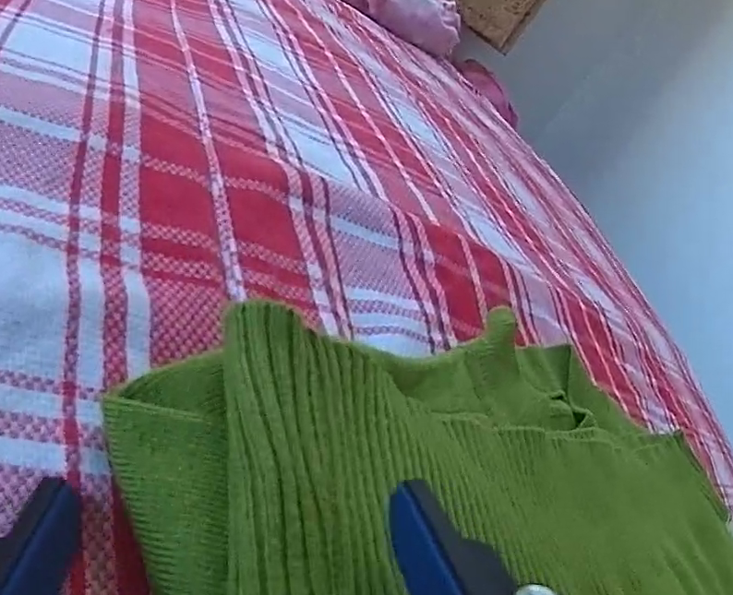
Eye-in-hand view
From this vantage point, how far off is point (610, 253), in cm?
Its depth is about 83.4 cm.
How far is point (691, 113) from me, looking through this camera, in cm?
Maybe 165.2 cm.
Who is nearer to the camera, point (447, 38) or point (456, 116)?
It looks like point (456, 116) is nearer.
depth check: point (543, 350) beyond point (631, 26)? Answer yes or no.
No.
